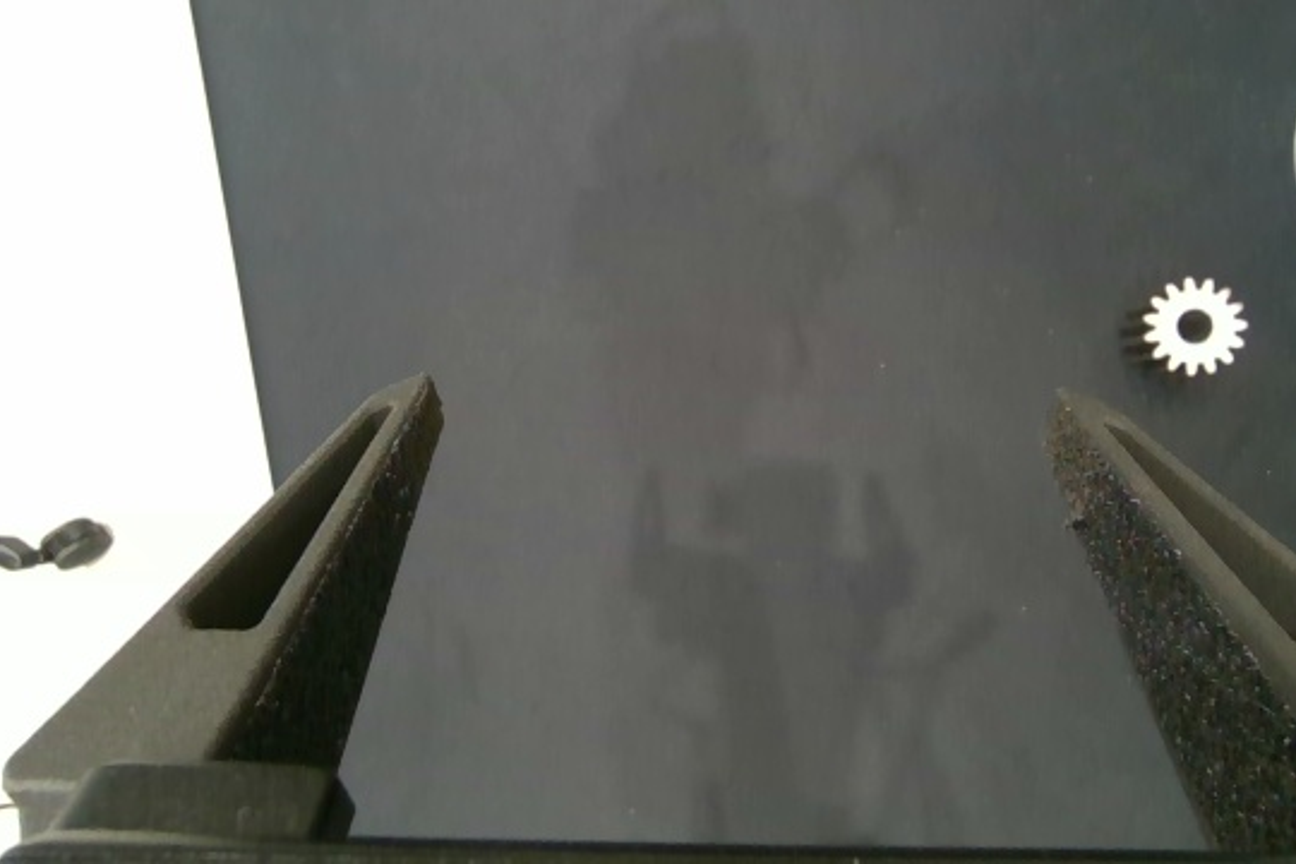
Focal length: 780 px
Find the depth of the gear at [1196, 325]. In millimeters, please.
346 millimeters
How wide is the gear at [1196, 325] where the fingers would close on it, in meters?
0.040 meters
